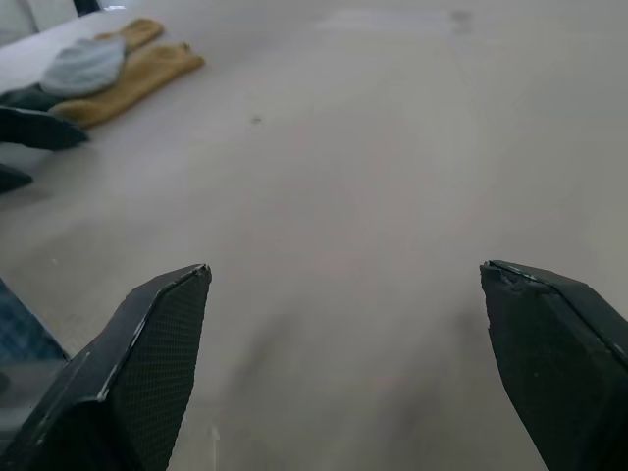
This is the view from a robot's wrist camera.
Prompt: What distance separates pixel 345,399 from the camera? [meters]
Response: 0.114 meters

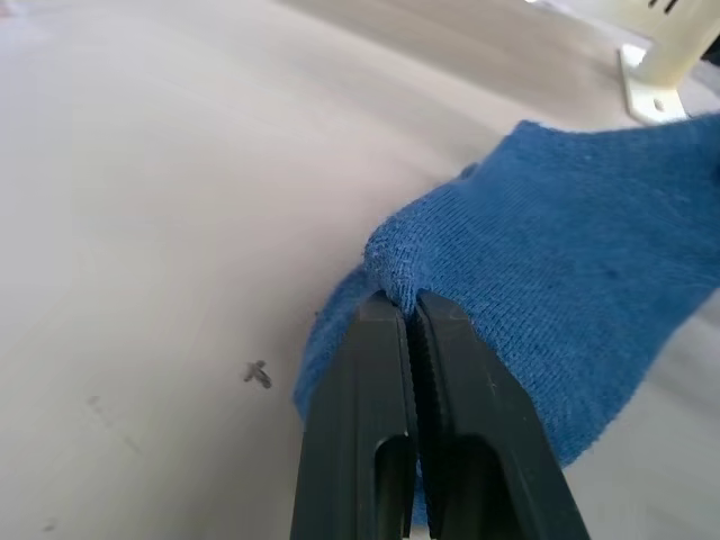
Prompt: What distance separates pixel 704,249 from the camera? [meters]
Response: 0.147 meters

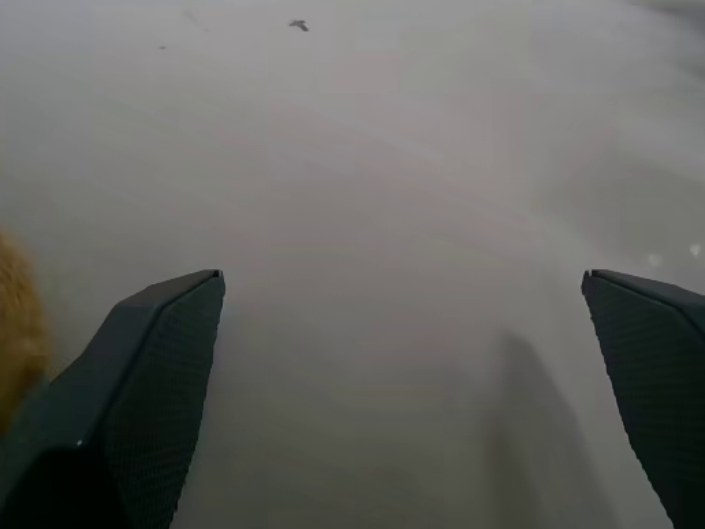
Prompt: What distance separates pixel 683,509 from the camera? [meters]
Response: 0.071 meters

